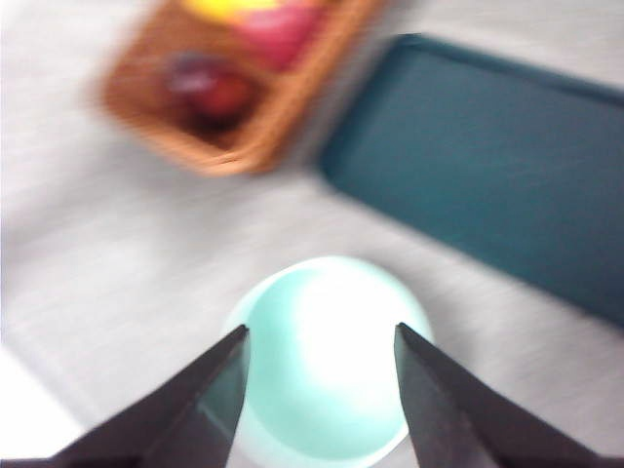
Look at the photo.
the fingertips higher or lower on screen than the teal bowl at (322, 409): higher
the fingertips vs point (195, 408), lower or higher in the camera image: higher
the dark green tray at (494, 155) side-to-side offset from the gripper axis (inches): right 5.0
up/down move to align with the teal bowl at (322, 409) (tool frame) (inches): down 5.6
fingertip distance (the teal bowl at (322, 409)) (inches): 7.5
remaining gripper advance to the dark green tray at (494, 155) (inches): 8.4
